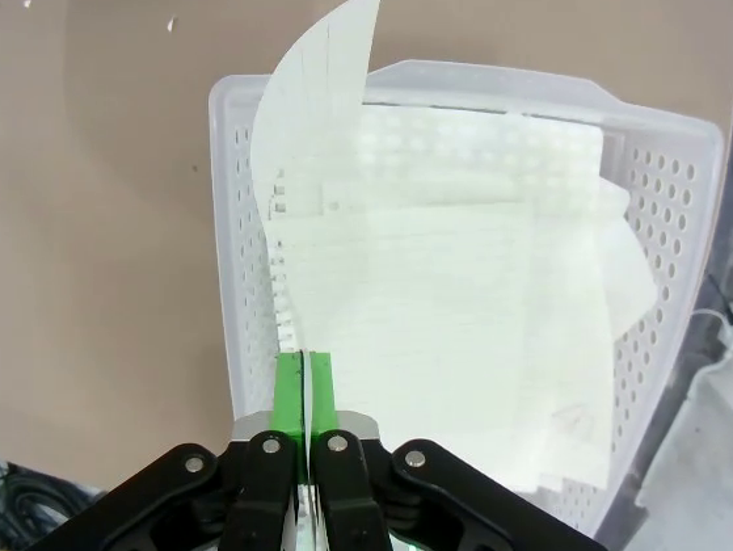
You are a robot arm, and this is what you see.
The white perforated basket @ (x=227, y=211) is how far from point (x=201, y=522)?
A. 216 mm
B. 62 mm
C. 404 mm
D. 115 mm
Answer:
D
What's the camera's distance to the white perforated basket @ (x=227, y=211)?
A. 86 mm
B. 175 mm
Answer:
B
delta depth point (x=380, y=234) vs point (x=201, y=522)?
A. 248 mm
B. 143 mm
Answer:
B
